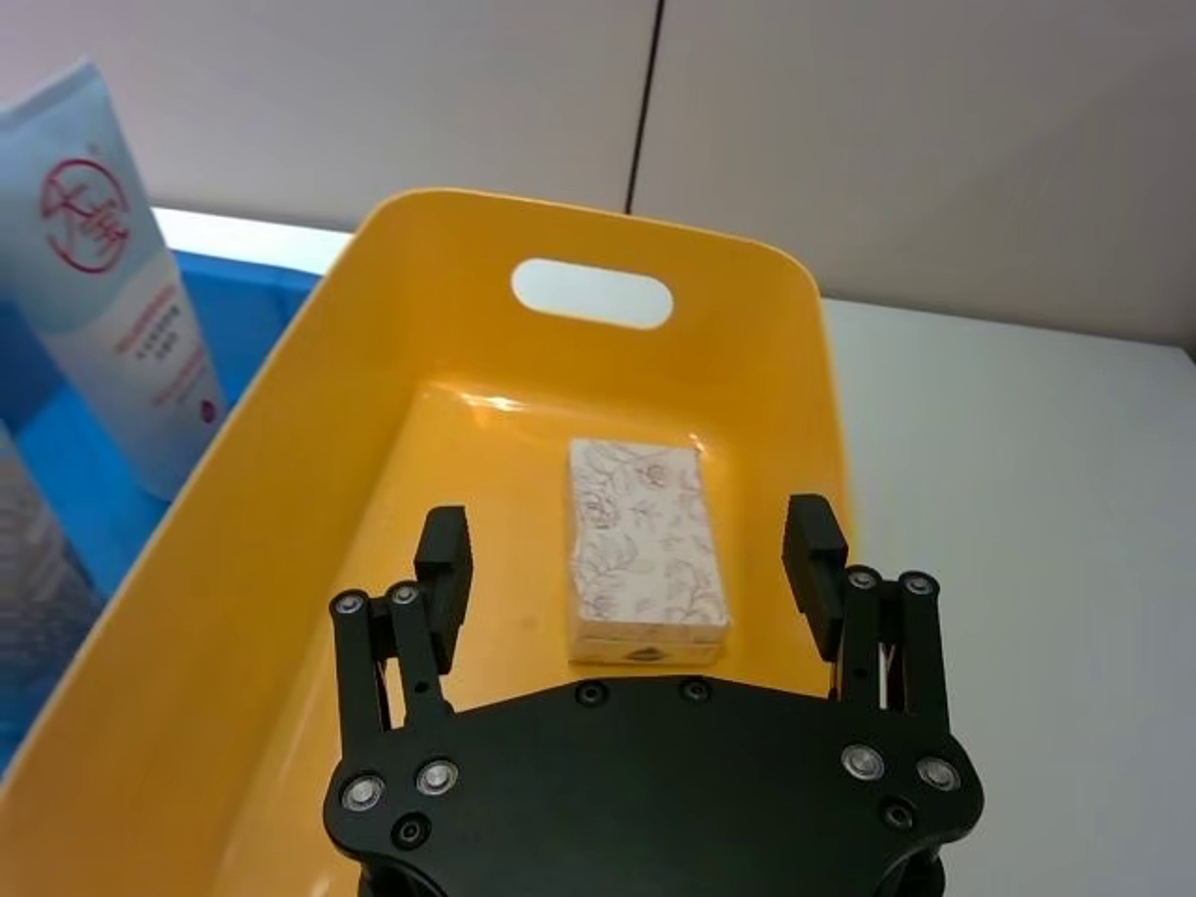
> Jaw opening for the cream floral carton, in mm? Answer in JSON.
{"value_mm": 64}
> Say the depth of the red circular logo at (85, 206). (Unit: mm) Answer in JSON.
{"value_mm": 245}
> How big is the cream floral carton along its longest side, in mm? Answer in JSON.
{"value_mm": 105}
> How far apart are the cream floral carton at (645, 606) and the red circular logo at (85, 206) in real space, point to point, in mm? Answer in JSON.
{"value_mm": 251}
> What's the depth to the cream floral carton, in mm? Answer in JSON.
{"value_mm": 307}
